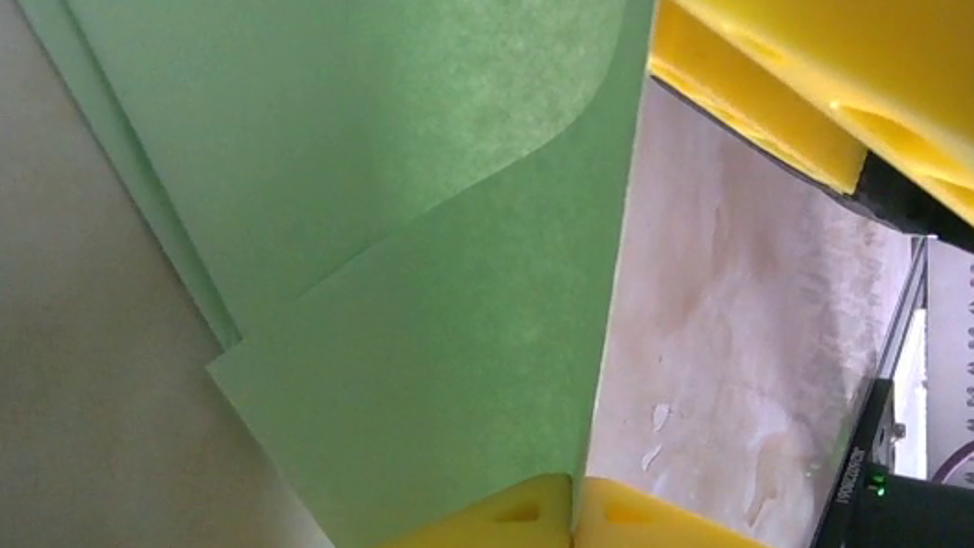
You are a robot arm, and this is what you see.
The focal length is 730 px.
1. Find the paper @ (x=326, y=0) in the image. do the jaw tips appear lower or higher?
lower
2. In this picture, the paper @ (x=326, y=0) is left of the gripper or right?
left
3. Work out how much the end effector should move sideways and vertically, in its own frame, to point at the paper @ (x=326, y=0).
left: 0.027 m, up: 0.062 m
